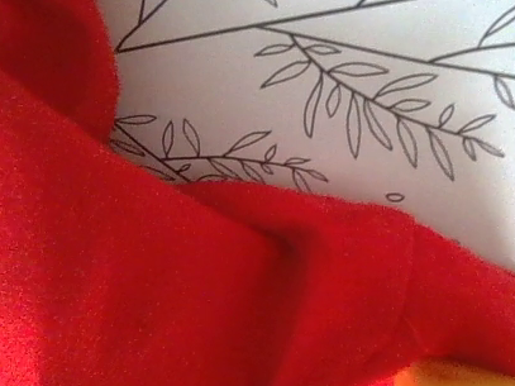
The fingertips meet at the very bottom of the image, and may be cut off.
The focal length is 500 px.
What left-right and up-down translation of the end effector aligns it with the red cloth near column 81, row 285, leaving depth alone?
Move 1.5 inches to the left and 1.0 inches up to align with the red cloth near column 81, row 285.
